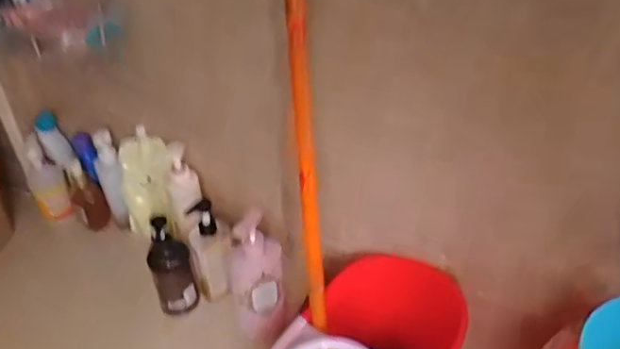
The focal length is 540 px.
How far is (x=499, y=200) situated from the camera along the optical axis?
2.575 ft

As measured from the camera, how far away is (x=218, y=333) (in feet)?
3.37

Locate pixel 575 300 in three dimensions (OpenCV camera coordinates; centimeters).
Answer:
(41.4, 19.6, 84.7)

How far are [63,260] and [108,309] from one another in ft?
0.54

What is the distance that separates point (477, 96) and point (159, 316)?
725mm

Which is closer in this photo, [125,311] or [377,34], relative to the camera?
[377,34]

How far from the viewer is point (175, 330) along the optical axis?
1041mm

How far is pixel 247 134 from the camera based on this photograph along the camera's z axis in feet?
3.28

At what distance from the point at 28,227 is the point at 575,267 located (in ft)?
3.58

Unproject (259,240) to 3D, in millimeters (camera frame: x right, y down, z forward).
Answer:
(-78, 102, 847)

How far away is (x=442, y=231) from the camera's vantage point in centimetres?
86.0

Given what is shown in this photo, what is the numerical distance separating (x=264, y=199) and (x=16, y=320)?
0.54m

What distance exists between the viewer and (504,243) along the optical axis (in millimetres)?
830

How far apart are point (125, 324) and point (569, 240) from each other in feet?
2.65

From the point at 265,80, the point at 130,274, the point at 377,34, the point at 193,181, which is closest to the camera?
the point at 377,34

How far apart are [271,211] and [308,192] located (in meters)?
0.36

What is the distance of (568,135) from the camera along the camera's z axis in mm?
692

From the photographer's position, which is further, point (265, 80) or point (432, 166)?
point (265, 80)

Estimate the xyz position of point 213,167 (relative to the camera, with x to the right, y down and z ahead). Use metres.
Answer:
(-0.190, -0.014, 1.074)

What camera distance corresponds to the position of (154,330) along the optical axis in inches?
41.20

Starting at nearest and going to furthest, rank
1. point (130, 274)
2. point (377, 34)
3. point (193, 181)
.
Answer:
point (377, 34) < point (193, 181) < point (130, 274)

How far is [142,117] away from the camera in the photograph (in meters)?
1.06

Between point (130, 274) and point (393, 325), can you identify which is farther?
point (130, 274)
